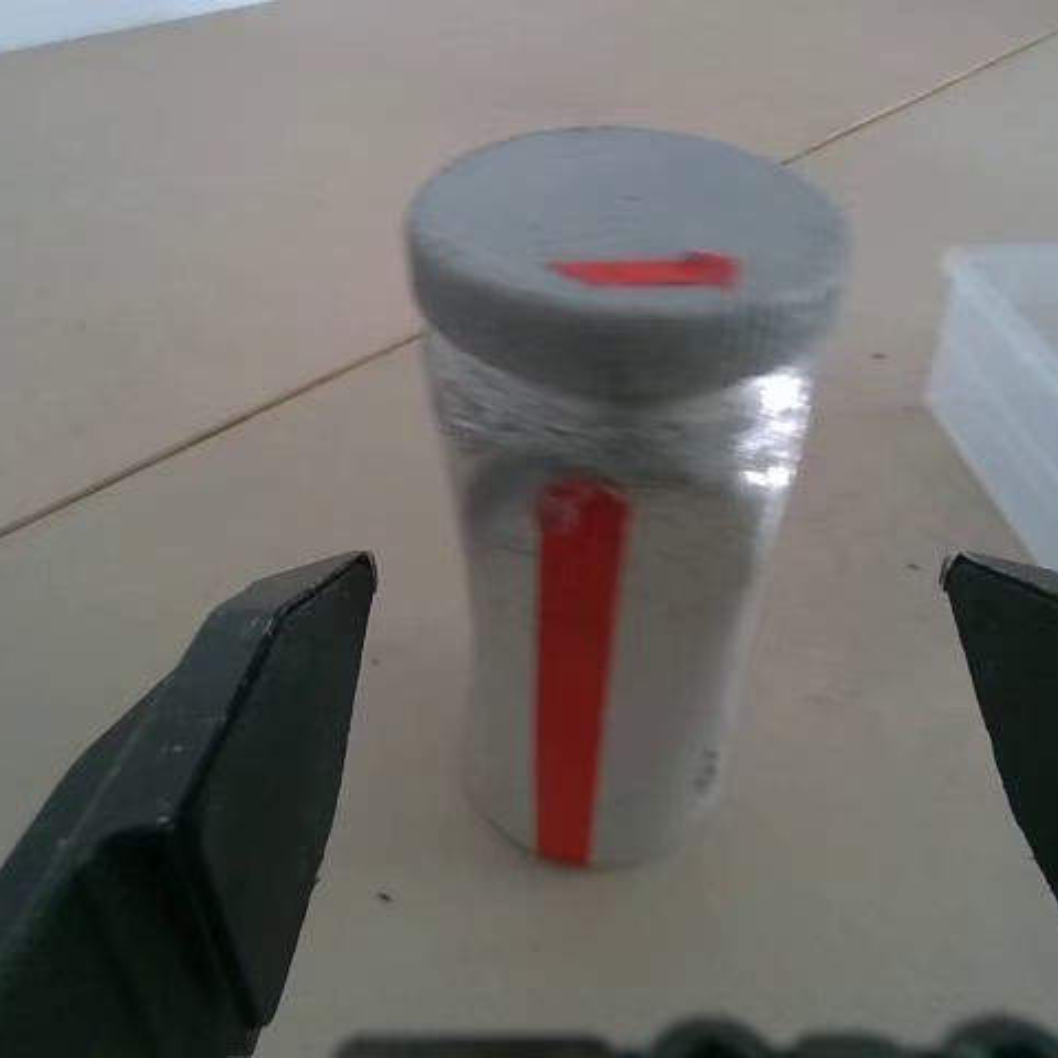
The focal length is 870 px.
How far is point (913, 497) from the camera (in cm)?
22.5
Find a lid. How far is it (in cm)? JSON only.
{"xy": [622, 230], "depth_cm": 9.2}
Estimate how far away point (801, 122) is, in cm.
42.0
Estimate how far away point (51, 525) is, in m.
0.207
